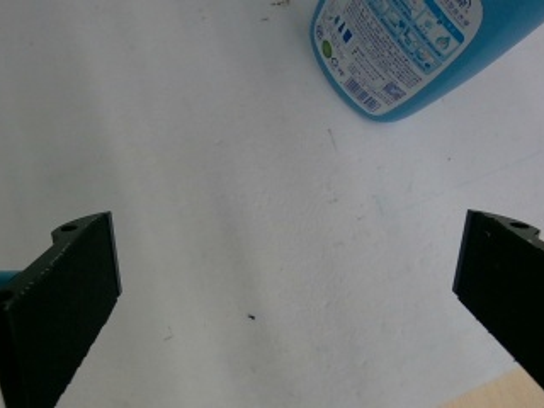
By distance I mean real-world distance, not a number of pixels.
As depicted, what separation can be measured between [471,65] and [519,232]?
10.6 cm

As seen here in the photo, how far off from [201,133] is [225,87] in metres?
0.034

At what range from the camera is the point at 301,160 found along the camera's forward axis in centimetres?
23.6

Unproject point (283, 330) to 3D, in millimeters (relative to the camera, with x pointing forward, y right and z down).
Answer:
(223, 6, 76)

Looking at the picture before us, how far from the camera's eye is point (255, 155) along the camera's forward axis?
0.757 ft

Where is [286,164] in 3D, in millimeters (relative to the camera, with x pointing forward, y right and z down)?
(234, 9, -25)

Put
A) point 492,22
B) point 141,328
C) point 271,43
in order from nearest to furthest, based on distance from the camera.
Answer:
point 492,22 → point 141,328 → point 271,43

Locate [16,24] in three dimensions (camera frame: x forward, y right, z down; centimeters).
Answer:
(21.3, -15.6, -11.0)

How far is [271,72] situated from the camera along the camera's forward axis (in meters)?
0.238

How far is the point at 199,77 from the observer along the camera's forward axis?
230 mm

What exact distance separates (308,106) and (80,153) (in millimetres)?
144

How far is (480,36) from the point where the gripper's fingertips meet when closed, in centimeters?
11.0

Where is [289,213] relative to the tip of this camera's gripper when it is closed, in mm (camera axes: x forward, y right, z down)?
(118, 10, -1)

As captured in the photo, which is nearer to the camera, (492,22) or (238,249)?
(492,22)

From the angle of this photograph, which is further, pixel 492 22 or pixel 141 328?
pixel 141 328

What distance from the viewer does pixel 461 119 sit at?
259 mm

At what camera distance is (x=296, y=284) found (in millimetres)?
227

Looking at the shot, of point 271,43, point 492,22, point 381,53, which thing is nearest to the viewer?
point 492,22

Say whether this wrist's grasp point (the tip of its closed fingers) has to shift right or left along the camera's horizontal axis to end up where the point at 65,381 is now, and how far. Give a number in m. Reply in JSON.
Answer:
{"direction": "left", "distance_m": 0.042}

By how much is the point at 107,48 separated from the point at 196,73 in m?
0.056

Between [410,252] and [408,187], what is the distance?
0.137 feet

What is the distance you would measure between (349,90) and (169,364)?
19.5cm

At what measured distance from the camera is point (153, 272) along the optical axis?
21.3cm

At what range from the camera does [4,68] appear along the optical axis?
210 mm

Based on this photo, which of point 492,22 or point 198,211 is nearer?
point 492,22

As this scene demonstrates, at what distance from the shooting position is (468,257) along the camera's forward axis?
0.097 m

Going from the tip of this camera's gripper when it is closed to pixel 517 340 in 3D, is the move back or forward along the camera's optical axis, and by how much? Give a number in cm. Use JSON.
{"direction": "back", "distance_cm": 3.1}
